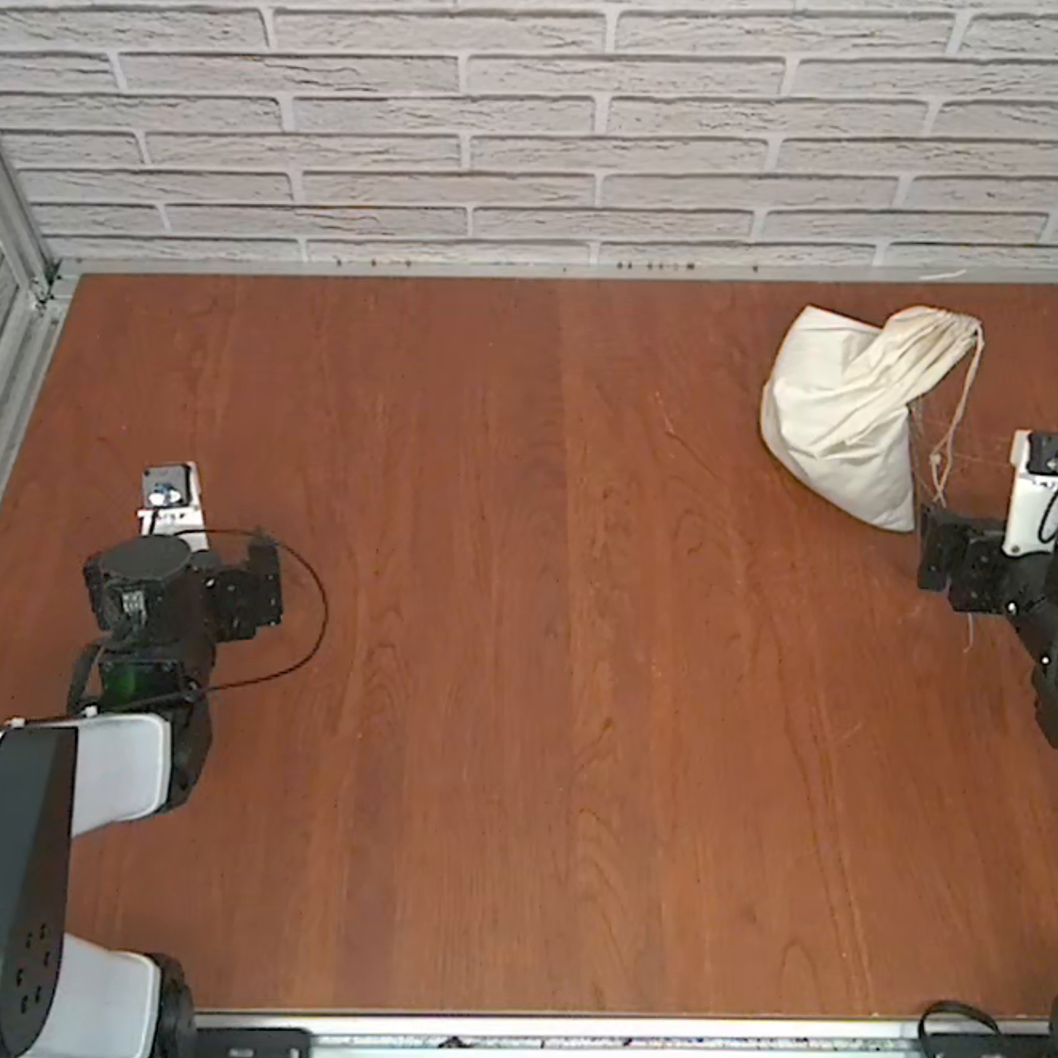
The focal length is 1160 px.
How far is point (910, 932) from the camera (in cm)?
82.8
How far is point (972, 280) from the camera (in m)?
1.253
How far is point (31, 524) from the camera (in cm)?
104.3
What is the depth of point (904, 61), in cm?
107.0
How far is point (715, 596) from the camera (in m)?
0.994
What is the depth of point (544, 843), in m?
0.860
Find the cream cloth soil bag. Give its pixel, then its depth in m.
(836, 409), 0.961 m
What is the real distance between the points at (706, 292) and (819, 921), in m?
0.627
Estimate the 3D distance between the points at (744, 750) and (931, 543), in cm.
21.9
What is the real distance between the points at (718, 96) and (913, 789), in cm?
63.6
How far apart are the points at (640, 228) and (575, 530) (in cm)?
36.1
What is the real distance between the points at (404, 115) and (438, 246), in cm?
17.3
